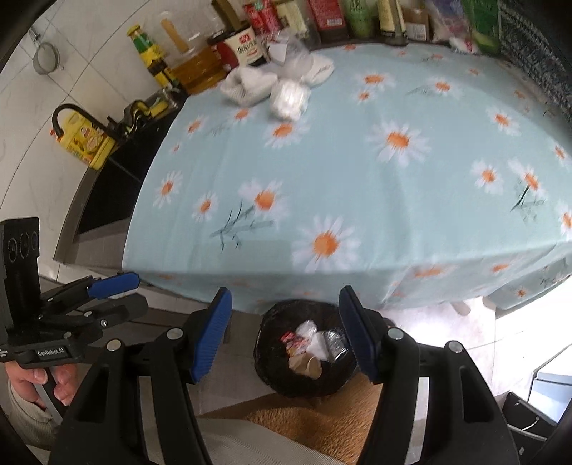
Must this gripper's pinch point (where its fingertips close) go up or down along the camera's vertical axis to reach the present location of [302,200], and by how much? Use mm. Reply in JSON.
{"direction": "up", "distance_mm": 70}

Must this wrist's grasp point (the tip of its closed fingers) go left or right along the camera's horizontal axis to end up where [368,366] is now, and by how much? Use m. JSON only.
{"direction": "right", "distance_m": 0.030}

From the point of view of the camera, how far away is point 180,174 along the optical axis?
0.939 feet

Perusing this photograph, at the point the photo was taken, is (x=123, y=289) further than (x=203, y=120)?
No

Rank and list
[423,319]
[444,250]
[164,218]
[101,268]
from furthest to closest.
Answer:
[423,319], [101,268], [164,218], [444,250]

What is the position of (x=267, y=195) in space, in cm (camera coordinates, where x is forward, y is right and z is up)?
(21.2, -1.5, 4.0)

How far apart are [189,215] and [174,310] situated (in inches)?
34.91

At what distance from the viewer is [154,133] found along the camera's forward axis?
0.481 m

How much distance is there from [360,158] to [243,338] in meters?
1.063

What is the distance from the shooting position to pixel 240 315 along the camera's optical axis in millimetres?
1081

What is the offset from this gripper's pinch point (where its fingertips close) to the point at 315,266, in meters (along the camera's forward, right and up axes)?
(0.041, 0.024, 0.014)

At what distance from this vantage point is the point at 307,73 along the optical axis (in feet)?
0.780

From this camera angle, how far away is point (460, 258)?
12.9 cm

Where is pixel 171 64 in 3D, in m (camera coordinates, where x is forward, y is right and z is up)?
(0.322, -0.248, 0.381)

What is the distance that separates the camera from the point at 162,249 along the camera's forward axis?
240 millimetres

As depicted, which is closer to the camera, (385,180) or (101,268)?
(385,180)

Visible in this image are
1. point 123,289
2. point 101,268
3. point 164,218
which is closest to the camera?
point 123,289

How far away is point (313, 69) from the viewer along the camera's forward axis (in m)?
0.235

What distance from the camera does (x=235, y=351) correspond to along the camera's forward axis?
3.333ft

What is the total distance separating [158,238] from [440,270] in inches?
12.39

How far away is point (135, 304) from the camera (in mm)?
132

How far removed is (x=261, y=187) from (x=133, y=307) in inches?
6.40

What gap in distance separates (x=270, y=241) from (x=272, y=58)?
0.241 m

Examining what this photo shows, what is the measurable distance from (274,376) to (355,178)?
483 mm

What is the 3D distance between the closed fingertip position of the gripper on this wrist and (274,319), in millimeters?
411

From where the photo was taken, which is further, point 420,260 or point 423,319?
point 423,319

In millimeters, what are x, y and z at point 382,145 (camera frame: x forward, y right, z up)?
(188, 98, 91)
